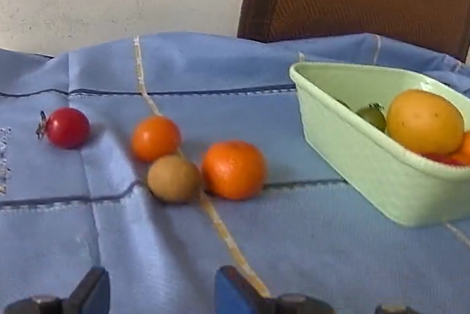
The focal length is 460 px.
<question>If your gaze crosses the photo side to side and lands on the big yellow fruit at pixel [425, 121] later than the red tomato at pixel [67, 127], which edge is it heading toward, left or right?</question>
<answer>Right</answer>
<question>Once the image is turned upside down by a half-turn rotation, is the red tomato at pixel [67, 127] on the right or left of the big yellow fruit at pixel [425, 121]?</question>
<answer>Right</answer>
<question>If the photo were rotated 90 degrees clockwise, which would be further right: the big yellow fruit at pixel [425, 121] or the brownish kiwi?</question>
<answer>The big yellow fruit</answer>
